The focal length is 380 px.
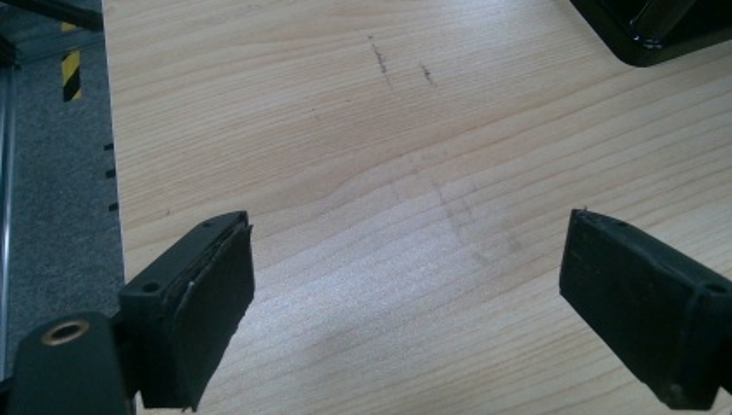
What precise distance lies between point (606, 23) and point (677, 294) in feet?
0.625

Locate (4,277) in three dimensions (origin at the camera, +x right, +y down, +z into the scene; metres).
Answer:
(-0.802, 0.154, 0.826)

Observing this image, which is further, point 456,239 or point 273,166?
point 273,166

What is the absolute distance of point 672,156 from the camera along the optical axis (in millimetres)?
174

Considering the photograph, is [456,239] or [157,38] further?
[157,38]

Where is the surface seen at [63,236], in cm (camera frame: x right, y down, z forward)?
(-70.0, 6.5, 85.7)

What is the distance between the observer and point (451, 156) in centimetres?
18.2

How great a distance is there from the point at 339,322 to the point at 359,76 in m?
0.129

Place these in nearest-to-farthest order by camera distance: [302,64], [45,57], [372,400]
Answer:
1. [372,400]
2. [302,64]
3. [45,57]

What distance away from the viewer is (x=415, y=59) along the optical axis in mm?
207

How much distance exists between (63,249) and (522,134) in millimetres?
1019

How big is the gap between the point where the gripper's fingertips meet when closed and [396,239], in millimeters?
54

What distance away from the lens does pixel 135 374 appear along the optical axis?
0.065m

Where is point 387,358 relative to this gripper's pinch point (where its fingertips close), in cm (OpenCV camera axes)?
(-0.1, 5.2, 3.5)

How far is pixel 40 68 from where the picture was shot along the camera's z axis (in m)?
1.067

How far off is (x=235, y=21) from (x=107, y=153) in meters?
0.913

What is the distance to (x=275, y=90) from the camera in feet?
0.673

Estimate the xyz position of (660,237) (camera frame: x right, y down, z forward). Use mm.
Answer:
(126, 13, 159)

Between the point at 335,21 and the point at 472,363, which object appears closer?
the point at 472,363

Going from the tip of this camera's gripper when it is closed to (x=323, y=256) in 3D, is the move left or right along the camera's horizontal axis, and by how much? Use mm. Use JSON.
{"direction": "left", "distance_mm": 28}

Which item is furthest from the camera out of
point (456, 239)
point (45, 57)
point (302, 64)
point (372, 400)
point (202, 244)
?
point (45, 57)

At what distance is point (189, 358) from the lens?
0.068 m

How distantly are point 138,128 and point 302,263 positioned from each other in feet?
0.398

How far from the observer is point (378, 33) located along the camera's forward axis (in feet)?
0.710

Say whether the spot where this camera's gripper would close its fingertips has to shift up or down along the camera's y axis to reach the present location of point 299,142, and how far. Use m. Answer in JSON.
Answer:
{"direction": "up", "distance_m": 0.041}

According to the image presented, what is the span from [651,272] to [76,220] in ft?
3.560

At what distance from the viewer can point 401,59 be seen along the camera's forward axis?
208mm
